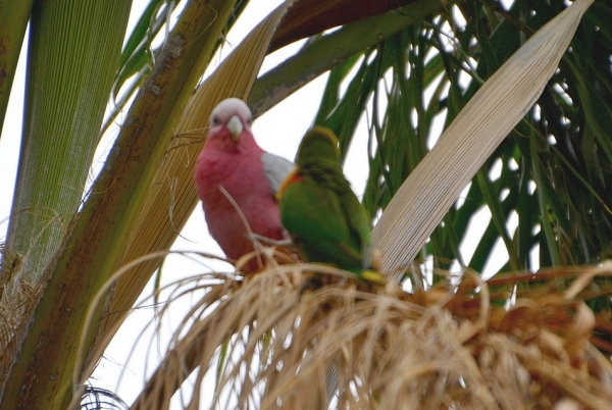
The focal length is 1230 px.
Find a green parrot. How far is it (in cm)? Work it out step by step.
Location: (324, 207)
Opposite edges: (304, 136), (343, 268)
Size in pixels = √((343 − 304)² + (268 − 136)²) = 138 px
Real size ≈ 16.5 cm
Distance = focal length × real size / size in pixels = 1230 × 16.5 / 138 = 147.1 cm
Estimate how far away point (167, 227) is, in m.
1.678
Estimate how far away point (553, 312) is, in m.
1.143
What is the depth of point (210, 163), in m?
1.743
